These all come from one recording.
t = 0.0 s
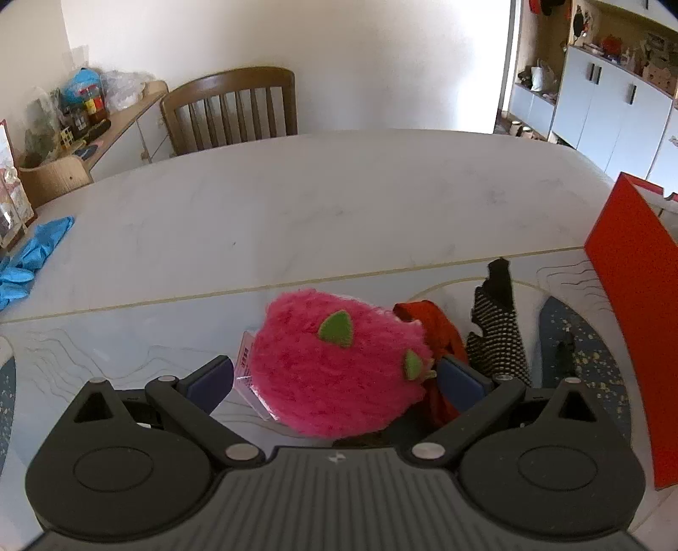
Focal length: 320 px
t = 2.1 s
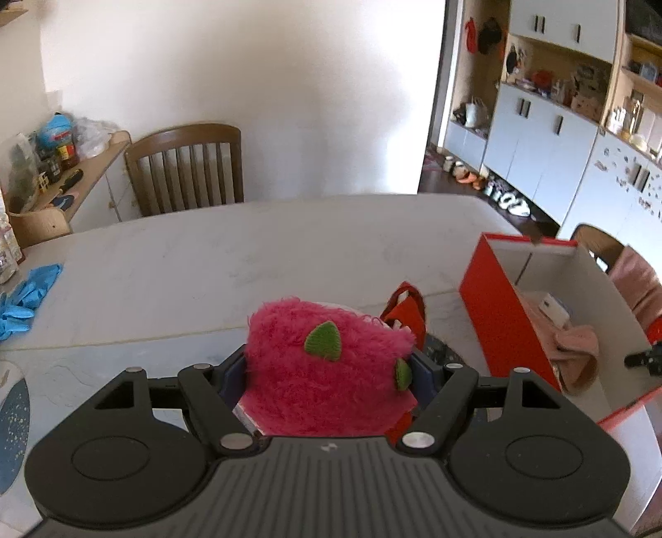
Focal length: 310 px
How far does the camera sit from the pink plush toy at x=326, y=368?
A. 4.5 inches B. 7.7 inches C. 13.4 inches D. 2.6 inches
A. 4.5 inches
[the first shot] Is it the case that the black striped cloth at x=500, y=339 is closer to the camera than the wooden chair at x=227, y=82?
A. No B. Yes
B. Yes
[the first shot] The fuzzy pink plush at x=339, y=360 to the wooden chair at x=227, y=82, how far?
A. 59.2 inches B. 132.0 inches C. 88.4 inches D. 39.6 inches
D. 39.6 inches
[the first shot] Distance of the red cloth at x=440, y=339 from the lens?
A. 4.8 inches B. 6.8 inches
B. 6.8 inches
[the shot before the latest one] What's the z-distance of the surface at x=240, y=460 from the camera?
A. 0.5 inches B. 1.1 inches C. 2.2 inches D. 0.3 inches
C. 2.2 inches
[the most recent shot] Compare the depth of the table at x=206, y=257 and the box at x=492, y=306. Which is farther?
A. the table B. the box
A. the table
